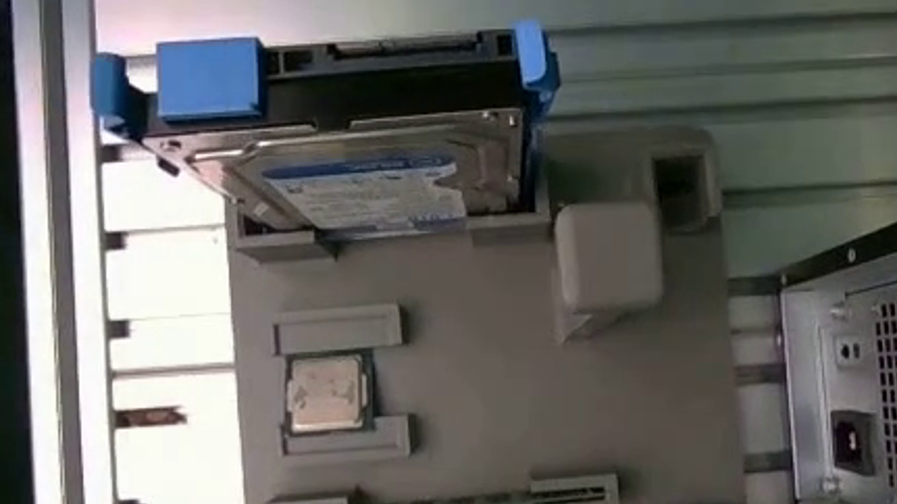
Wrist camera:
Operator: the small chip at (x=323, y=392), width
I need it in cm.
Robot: 3.7 centimeters.
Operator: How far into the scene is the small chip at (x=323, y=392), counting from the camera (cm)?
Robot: 34.9 centimeters.
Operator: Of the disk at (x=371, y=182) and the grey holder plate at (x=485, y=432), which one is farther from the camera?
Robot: The grey holder plate.
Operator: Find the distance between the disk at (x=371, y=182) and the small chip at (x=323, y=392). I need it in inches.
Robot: 4.5 inches.
